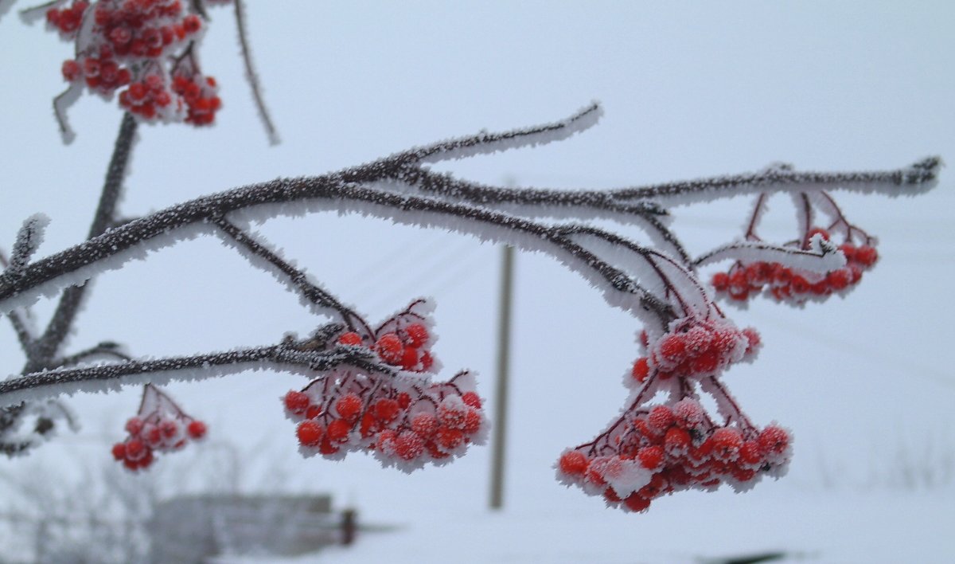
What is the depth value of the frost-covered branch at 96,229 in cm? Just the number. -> 53.4
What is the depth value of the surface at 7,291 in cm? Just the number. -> 36.4
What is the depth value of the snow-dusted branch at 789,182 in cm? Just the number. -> 42.9
